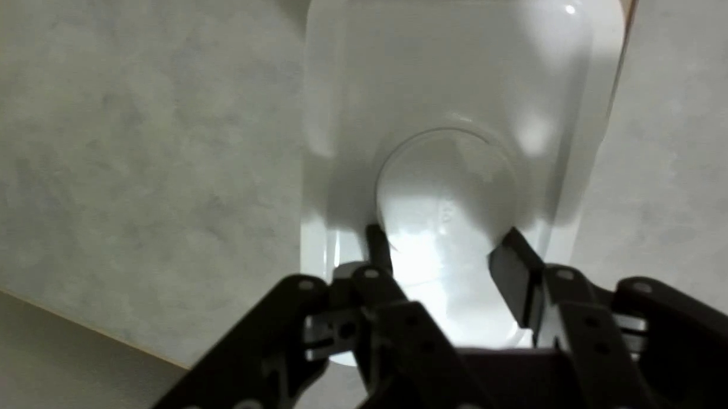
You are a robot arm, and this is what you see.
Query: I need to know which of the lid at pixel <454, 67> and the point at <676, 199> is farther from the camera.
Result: The more distant is the point at <676, 199>.
